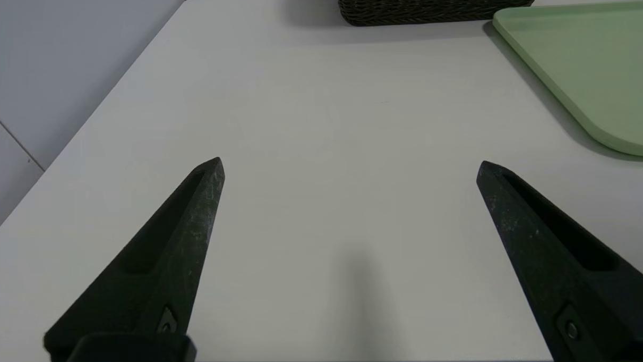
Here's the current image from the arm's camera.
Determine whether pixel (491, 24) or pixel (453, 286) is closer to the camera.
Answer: pixel (453, 286)
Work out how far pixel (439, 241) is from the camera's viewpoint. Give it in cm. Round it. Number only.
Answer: 20
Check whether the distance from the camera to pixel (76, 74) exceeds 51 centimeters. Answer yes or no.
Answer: no
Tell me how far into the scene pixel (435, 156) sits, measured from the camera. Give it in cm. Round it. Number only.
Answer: 26
